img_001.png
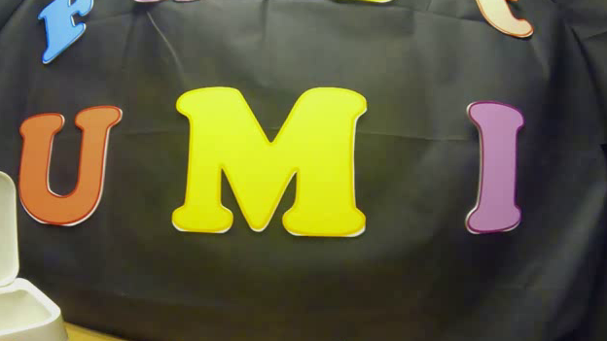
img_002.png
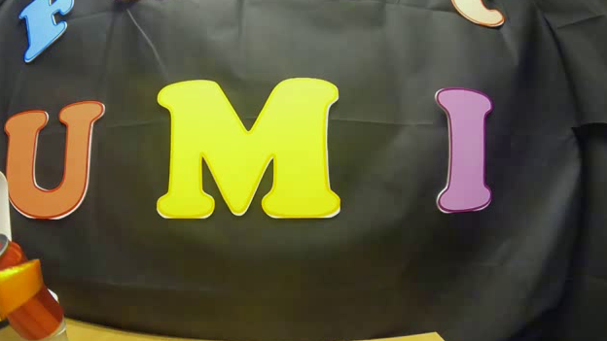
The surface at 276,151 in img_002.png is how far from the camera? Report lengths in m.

0.589 meters

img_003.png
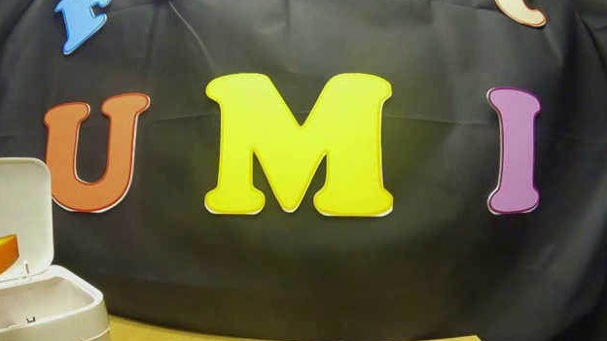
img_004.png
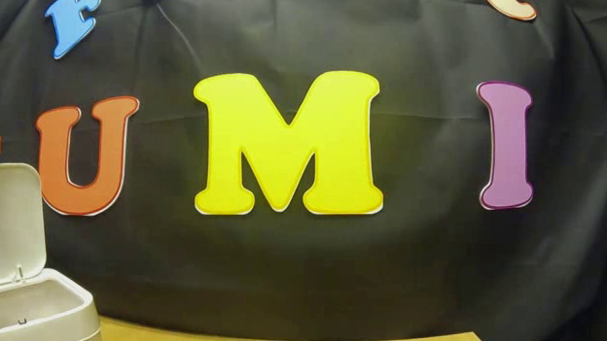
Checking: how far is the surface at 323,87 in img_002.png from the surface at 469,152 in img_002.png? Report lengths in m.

0.347 meters

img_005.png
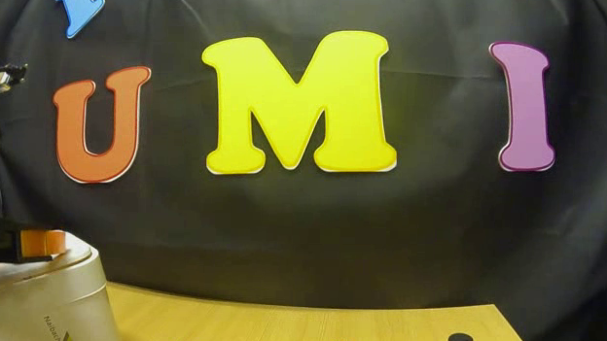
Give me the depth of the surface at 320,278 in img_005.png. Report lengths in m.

0.610 meters

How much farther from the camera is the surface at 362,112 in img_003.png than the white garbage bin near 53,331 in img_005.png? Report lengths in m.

0.365 meters

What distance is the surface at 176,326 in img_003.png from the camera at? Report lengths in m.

0.602 meters

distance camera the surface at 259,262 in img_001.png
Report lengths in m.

0.547 meters

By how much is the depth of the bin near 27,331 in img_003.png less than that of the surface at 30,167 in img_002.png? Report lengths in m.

0.363 meters

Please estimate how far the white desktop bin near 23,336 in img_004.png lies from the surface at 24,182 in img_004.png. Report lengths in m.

0.257 meters

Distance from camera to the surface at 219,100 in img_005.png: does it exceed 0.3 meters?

yes

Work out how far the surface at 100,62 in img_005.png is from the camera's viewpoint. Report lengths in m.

0.624 meters

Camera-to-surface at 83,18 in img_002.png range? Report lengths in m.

0.585 meters

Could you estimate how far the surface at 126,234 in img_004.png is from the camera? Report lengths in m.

0.585 meters

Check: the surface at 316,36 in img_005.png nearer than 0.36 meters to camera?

no

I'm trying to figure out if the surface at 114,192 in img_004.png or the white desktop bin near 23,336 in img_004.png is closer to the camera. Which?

the white desktop bin near 23,336 in img_004.png

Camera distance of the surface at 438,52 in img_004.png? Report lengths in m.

0.581 meters

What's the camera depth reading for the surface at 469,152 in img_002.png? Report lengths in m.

0.612 meters

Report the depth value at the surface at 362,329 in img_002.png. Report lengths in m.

0.619 meters

